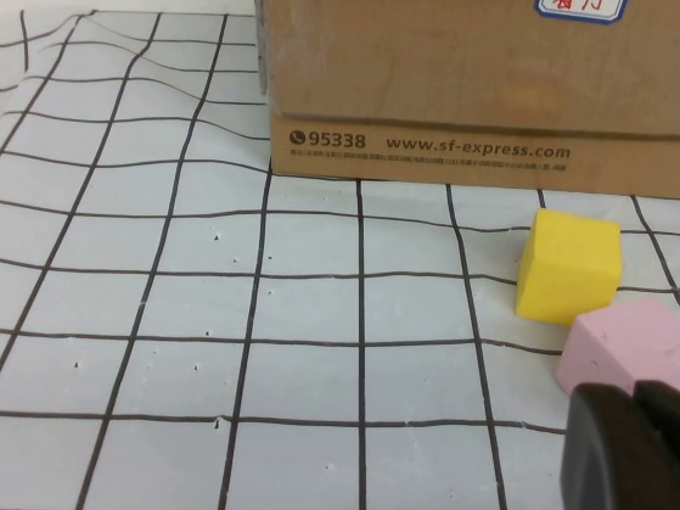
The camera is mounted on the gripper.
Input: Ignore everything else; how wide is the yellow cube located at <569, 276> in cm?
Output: 4.1 cm.
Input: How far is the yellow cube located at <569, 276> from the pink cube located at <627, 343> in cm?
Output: 4.3 cm.
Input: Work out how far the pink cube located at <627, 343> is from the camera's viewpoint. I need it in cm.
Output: 27.1 cm.
